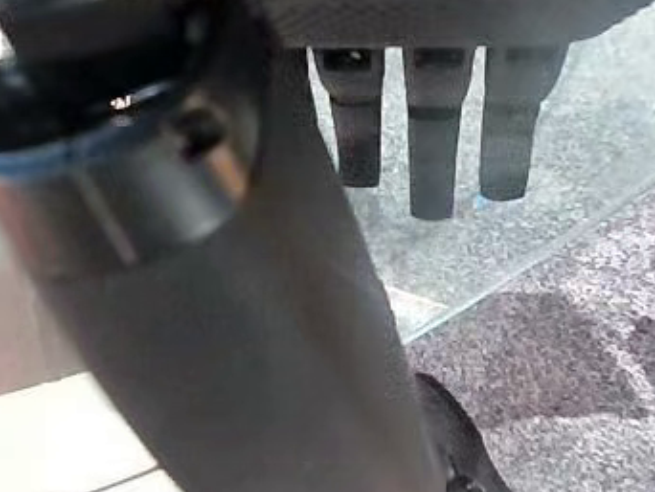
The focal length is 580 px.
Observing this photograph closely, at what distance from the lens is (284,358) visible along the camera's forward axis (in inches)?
3.32

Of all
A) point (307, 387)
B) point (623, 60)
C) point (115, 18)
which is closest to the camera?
point (115, 18)

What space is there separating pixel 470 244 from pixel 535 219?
7.4cm

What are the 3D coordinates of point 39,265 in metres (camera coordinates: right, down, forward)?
(-0.033, 0.002, 0.070)

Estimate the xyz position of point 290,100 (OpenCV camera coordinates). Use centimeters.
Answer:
(-0.5, -1.9, 7.4)

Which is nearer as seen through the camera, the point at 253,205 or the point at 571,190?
the point at 253,205

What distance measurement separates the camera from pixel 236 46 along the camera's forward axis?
0.065m

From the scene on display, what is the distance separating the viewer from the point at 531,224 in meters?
0.574

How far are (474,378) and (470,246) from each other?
0.142 metres

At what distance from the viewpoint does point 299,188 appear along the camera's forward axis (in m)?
0.077

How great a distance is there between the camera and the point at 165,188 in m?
0.065

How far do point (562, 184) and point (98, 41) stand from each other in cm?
56.1

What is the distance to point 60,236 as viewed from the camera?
67 mm

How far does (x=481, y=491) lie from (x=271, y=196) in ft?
1.927

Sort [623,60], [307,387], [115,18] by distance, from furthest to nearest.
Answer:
[623,60] > [307,387] > [115,18]

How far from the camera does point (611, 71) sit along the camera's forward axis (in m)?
0.524

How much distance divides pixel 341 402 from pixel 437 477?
5.2 centimetres

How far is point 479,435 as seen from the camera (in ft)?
2.023

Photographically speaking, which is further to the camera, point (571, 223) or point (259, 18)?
point (571, 223)

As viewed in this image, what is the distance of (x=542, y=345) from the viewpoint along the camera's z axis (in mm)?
579

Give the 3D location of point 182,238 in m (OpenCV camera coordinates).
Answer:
(-0.016, -0.001, 0.069)

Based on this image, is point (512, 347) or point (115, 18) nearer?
point (115, 18)

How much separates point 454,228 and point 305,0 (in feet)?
1.868
